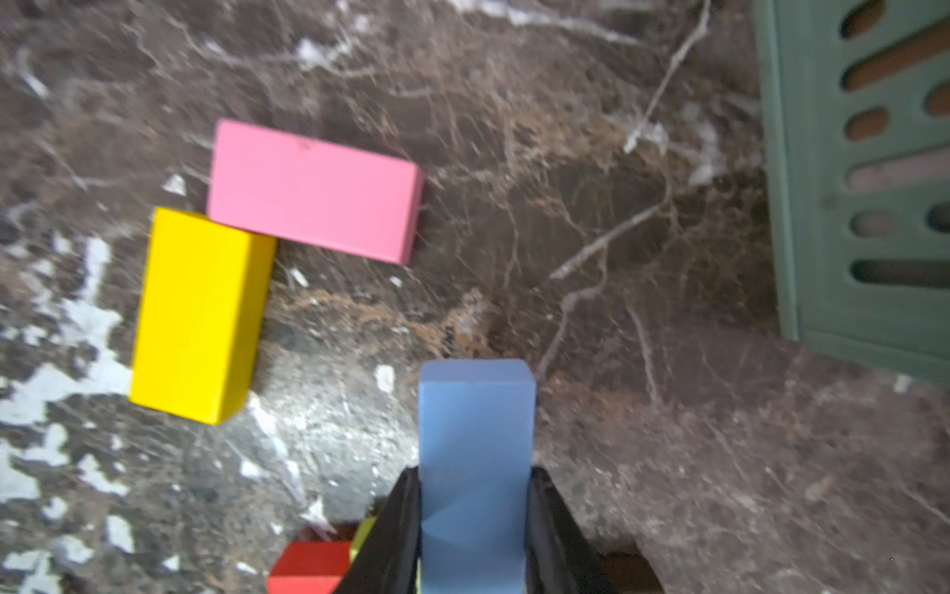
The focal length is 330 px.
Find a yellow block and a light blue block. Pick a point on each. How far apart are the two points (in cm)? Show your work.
Yellow block: pixel (209, 261), depth ~ 10.2 cm
Light blue block: pixel (476, 397), depth ~ 7.9 cm
Difference across the image ~ 8.8 cm
Depth difference = 10.2 - 7.9 = 2.3 cm
Distance = sqrt(difference across the image**2 + depth difference**2) = sqrt(8.8**2 + 2.3**2) = 9.1 cm
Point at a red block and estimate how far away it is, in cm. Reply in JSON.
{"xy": [311, 566], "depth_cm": 11.8}
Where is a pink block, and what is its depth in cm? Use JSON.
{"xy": [334, 196], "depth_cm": 10.0}
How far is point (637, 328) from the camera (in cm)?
11.9
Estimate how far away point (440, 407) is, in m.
0.079
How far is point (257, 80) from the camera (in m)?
0.111
